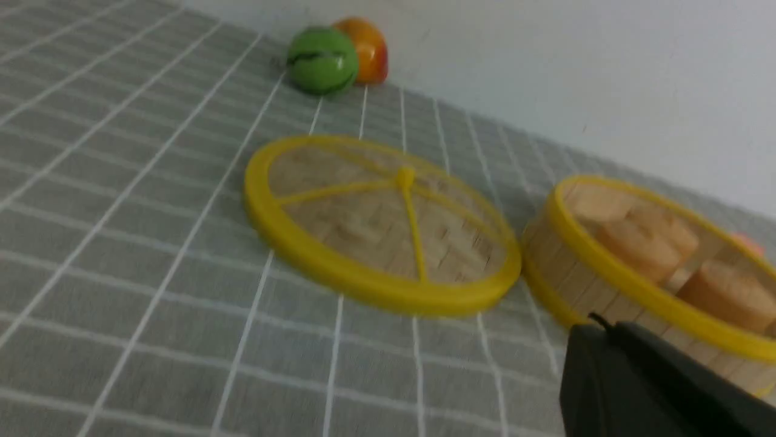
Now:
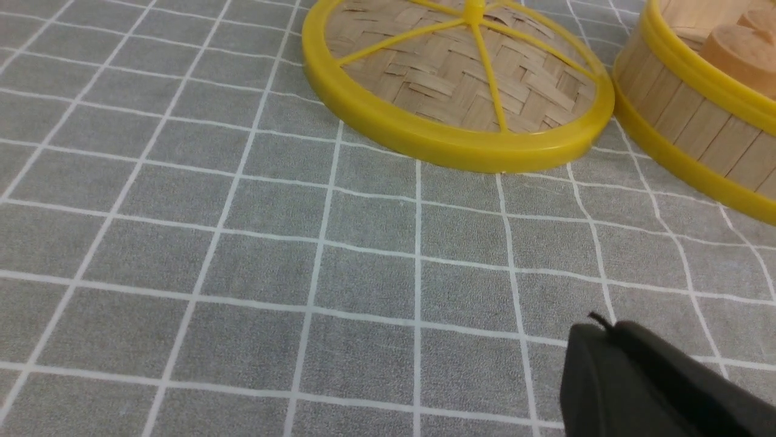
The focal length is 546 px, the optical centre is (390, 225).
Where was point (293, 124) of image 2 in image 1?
[223, 250]
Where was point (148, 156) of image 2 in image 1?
[70, 264]
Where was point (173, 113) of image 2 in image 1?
[104, 226]
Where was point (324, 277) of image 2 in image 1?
[232, 404]
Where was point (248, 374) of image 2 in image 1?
out of view
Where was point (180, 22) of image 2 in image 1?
[127, 144]
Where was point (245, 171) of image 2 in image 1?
[167, 290]
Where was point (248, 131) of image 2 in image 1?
[177, 252]
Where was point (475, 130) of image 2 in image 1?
[396, 275]
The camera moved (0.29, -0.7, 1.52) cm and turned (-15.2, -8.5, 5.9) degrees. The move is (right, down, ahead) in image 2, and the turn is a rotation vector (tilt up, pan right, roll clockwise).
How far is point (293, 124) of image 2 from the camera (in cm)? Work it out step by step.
Match in image 1: (223, 250)
Lens distortion: small
Without the rotation = (223, 250) rotated by (15.2, 8.5, -5.9) degrees = (302, 118)
Disparity in x = 302 − 293 = 9 px, too small to triangulate
Depth by eye ≈ 30.7 cm
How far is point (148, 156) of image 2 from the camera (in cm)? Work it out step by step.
Match in image 1: (70, 264)
Lens distortion: small
Without the rotation = (70, 264) rotated by (15.2, 8.5, -5.9) degrees = (167, 147)
Disparity in x = 167 − 148 = 19 px
Pixels from centre = 167 − 390 = -223 px
Depth = (focal length × move right − pixels from centre × move ahead) ÷ disparity = (546 × 0.29 − (-223) × 1.52) ÷ 19 = (158.34 − (-338.96)) ÷ 19 = 497.3 ÷ 19 = 26.2 cm
